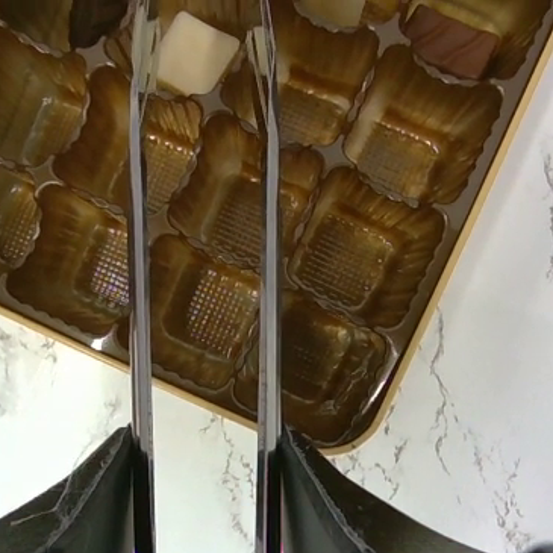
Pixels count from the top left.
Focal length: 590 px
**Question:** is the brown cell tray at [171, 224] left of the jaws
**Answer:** Yes.

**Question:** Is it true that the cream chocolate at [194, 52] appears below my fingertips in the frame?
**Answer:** No.

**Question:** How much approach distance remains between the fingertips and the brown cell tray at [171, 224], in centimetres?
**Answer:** 8.3 cm from the fingertips.

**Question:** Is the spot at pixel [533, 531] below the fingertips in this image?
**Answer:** Yes.

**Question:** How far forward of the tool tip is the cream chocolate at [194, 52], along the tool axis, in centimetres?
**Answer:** 15.1 cm along the approach axis.

